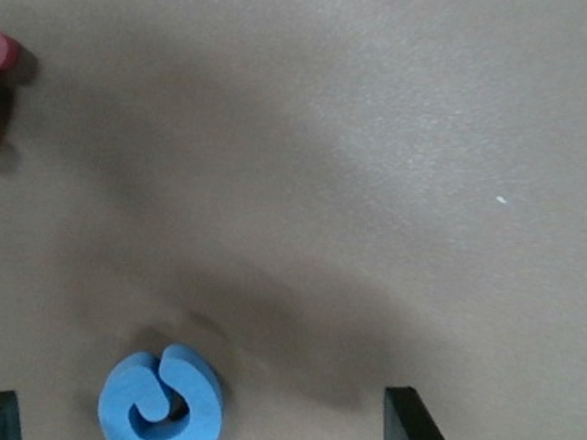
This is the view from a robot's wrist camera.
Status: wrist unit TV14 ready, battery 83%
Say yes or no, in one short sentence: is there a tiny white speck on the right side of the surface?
Yes, there is a tiny white speck on the right side.
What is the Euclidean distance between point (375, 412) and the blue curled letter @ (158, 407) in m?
0.057
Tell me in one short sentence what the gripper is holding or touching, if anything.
The gripper doesn't appear to be holding or touching anything.
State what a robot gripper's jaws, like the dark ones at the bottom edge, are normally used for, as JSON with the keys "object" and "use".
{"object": "gripper jaws", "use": "grasping and holding objects"}
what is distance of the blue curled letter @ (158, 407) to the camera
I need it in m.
0.154
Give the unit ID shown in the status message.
TV14
